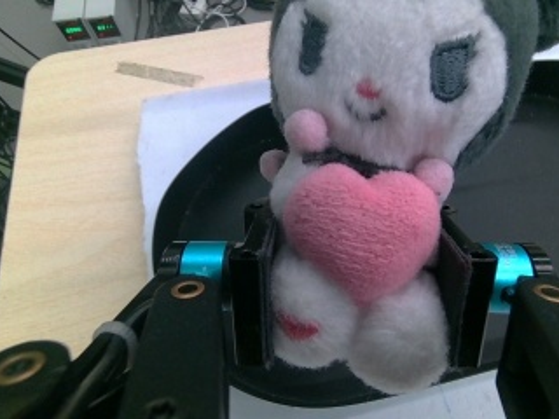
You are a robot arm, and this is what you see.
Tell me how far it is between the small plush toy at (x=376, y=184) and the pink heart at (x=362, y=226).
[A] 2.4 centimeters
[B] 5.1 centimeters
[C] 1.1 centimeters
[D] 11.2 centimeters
C
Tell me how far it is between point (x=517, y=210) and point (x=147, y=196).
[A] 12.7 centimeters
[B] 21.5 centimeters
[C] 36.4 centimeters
B
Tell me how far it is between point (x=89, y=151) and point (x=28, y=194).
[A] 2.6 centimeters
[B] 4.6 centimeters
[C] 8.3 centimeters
B
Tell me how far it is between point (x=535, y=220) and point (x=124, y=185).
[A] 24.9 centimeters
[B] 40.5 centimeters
A
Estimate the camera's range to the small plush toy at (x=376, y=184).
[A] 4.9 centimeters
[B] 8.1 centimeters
B
